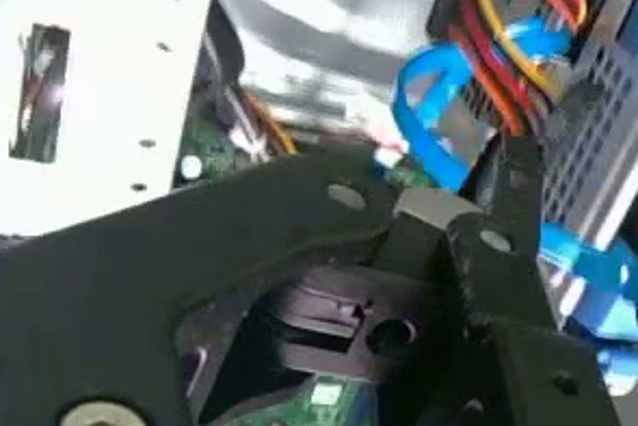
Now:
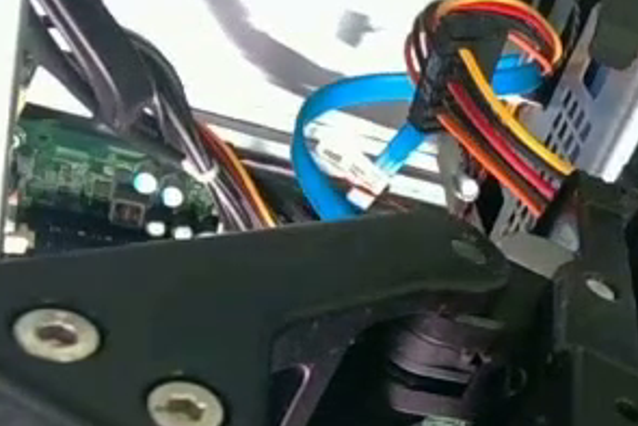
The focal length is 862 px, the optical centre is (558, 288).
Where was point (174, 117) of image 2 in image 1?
[229, 93]
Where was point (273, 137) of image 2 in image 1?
[279, 104]
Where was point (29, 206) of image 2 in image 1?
hidden
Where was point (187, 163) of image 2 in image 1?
[236, 134]
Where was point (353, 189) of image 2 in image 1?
[383, 150]
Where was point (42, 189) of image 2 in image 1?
hidden
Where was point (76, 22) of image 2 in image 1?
hidden
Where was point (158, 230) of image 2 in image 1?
hidden
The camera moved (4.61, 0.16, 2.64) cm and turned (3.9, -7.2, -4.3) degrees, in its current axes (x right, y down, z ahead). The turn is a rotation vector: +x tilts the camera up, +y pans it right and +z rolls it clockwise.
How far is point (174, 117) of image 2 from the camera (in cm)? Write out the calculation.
Same point in image 1: (229, 93)
Lens distortion: small
Corrected for the turn = (229, 93) rotated by (-3.9, 7.2, 4.3) degrees = (364, 141)
Shift in x = 364 − 174 = 190 px
Pixels from centre = 364 − 558 = -194 px
Depth = (focal length × move right − pixels from centre × move ahead) / shift = (862 × 4.61 − (-194) × 2.64) / 190 = (3973.82 − (-512.16)) / 190 = 4485.98 / 190 = 23.6 cm
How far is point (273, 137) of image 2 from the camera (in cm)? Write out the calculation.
Same point in image 1: (279, 104)
Lens distortion: small
Corrected for the turn = (279, 104) rotated by (-3.9, 7.2, 4.3) degrees = (409, 154)
Shift in x = 409 − 273 = 136 px
Pixels from centre = 409 − 558 = -149 px
Depth = (focal length × move right − pixels from centre × move ahead) / shift = (862 × 4.61 − (-149) × 2.64) / 136 = (3973.82 − (-393.36)) / 136 = 4367.18 / 136 = 32.1 cm
